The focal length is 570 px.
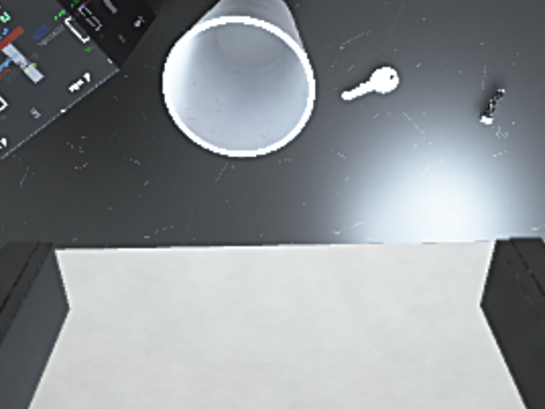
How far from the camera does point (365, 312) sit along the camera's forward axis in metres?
1.788

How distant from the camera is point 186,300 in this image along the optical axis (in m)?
1.790

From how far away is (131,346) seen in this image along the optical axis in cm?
192.8

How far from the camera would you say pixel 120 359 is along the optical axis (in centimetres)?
196.7

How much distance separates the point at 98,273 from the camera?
174.0cm

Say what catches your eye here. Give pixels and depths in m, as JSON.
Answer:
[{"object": "cup", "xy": [240, 76], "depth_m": 0.395}, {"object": "key", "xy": [375, 82], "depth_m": 0.414}]

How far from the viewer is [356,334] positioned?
1848 mm

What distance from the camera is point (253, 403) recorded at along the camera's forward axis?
207.8 cm

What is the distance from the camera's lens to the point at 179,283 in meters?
1.751
